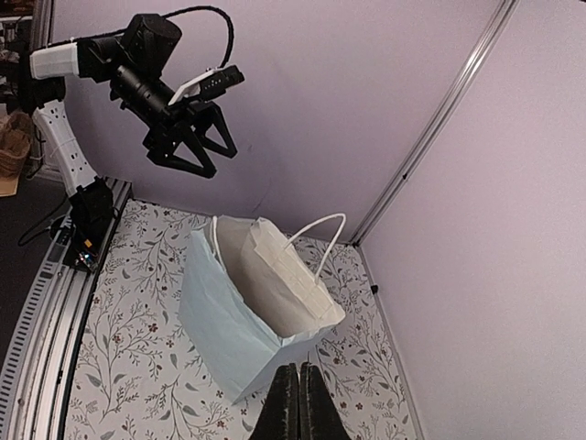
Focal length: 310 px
How far into the scene is the surface at <294, 400>, counting from the camera?

I'd estimate 7.2 centimetres.

Guess how far the surface at <138, 275> is from the lens.

60.5 centimetres.

What is the direct line distance between the surface at <294, 400> and the surface at <138, 275>?

That's roughly 63.4 centimetres.

